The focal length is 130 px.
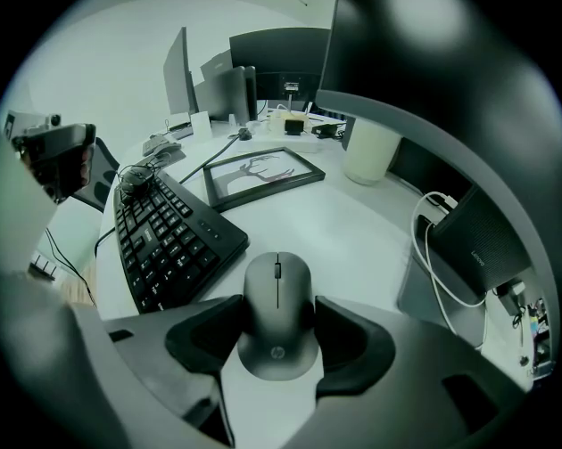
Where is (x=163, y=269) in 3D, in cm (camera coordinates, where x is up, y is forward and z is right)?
(-4.6, 10.8, -12.0)

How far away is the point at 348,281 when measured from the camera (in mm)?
124

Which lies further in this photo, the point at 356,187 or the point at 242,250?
the point at 356,187

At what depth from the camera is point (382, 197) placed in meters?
0.216

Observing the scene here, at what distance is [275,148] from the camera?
30.8cm

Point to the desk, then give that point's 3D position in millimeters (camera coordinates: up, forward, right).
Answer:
[353,227], at (-4, 170, 99)

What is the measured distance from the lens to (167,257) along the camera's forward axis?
0.117 metres

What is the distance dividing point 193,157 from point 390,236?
488mm

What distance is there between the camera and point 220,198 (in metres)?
0.188

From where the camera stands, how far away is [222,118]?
22.18 inches

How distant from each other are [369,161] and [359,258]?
6.73 inches

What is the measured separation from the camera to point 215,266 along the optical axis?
11.8 centimetres

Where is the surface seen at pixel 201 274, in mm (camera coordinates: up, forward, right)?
(-47, 111, -75)

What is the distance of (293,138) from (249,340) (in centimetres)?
39.4

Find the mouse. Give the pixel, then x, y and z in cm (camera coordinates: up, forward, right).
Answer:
(277, 289), at (-4.4, 8.5, -0.2)

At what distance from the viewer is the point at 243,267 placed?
134mm

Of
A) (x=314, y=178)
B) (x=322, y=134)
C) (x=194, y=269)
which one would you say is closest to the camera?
(x=194, y=269)

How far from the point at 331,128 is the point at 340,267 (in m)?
0.504

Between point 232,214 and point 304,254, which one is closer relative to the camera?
point 304,254

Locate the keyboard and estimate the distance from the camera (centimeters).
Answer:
(165,231), 13.6 centimeters
